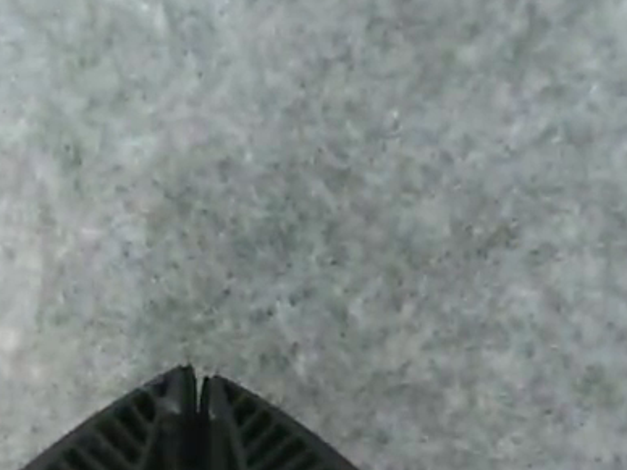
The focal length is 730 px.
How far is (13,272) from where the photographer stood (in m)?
0.130

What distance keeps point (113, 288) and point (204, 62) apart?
0.044m

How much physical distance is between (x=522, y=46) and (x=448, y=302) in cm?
4.6

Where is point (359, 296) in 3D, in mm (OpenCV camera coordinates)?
(8, 11, 130)

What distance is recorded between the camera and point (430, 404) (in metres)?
0.130

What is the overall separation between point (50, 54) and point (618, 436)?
0.396ft

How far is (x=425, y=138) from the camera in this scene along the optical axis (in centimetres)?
13.1

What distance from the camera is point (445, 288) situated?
0.427 feet

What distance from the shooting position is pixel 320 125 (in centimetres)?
13.0

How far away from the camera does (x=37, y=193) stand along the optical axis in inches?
5.11

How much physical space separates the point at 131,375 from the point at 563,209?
0.082 m

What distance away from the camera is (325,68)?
130 millimetres

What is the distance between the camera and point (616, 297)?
0.429ft

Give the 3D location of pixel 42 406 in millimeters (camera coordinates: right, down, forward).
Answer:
(-50, 32, 129)

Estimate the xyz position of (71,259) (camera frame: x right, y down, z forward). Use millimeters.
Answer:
(-44, 4, 130)

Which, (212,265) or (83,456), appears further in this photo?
(212,265)

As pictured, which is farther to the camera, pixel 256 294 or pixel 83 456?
pixel 256 294

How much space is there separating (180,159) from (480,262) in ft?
0.184

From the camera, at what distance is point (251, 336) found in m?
0.130

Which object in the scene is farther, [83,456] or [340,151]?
[340,151]
